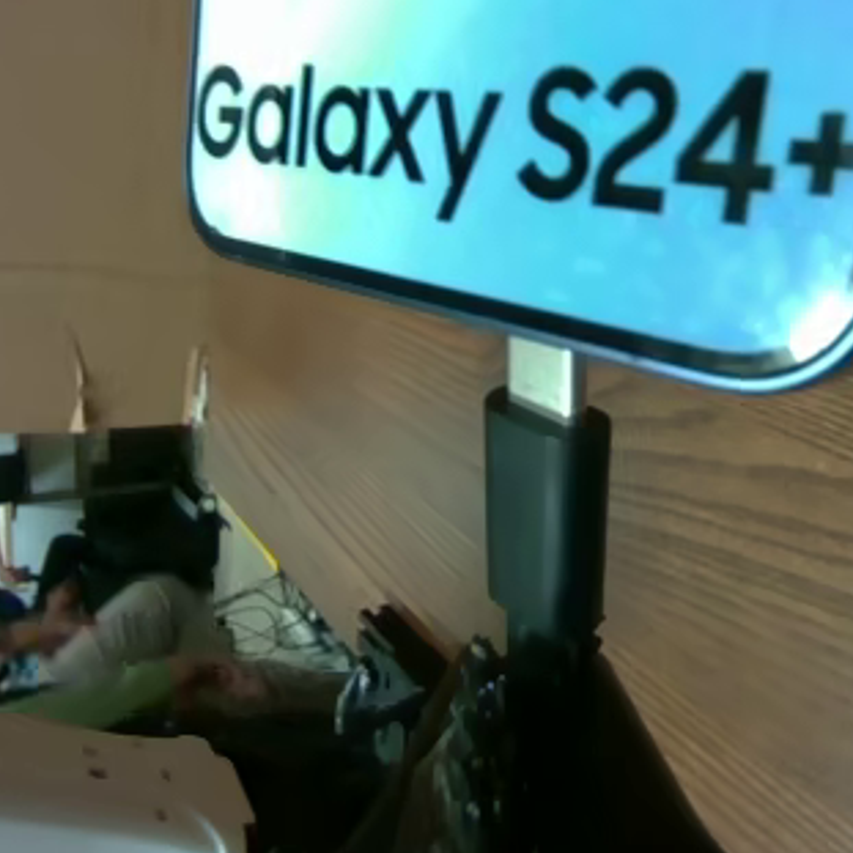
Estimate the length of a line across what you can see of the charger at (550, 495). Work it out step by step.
Physical size ≈ 1.3 cm
Edge pixels: (486, 495), (607, 495)
Size in the image = 607 - 486 = 121 px
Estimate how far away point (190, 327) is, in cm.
85.2
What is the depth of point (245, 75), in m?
0.084
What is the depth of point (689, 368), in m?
0.056
